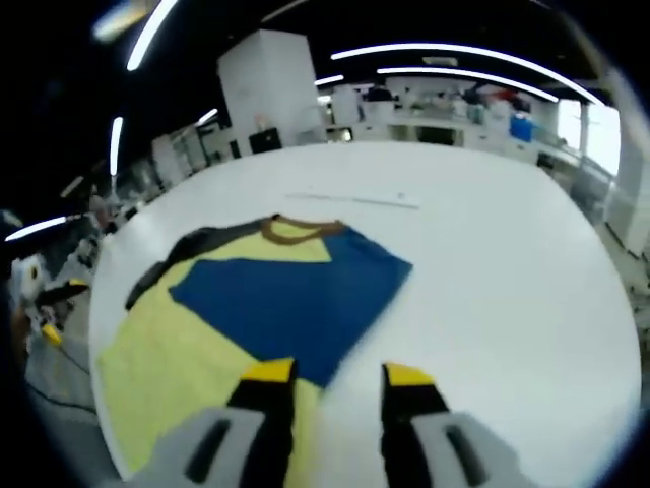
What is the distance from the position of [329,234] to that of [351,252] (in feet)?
0.172

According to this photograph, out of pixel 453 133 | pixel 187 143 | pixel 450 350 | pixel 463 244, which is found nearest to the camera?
pixel 450 350

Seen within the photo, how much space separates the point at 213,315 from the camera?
205 millimetres

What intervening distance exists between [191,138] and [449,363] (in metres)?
6.406

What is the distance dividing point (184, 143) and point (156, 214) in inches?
206.82

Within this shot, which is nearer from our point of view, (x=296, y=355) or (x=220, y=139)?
(x=296, y=355)

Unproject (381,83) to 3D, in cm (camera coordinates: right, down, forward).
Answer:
(96.9, -366.1, 313.5)

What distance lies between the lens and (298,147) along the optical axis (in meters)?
1.021

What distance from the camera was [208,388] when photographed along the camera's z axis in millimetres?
141

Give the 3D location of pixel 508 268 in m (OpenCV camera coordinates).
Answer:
(0.202, 0.007, 0.187)

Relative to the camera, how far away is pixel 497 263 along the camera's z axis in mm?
196

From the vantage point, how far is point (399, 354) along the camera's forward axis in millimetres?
149

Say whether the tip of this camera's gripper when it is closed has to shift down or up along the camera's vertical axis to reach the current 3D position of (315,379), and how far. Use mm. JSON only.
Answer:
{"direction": "down", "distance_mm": 30}

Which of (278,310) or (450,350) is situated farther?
(278,310)

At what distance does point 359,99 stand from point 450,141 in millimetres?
1450

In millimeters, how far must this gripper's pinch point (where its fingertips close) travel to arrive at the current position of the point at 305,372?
47

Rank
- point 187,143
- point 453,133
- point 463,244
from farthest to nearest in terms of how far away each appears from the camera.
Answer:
point 187,143, point 453,133, point 463,244

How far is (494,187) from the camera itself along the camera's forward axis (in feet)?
1.157

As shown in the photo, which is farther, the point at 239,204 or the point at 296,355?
the point at 239,204

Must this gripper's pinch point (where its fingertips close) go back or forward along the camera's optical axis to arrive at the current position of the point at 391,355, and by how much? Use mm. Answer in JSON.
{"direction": "forward", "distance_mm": 22}

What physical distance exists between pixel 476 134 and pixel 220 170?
2145 millimetres

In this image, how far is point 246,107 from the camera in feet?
6.898

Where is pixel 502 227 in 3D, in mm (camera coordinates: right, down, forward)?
(253, -54, 245)

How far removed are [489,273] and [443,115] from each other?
3390mm

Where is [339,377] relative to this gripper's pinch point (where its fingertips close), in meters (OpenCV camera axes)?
(-0.007, 0.030, 0.015)

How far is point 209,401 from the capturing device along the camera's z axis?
131mm

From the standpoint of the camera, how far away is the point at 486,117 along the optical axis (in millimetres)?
1296
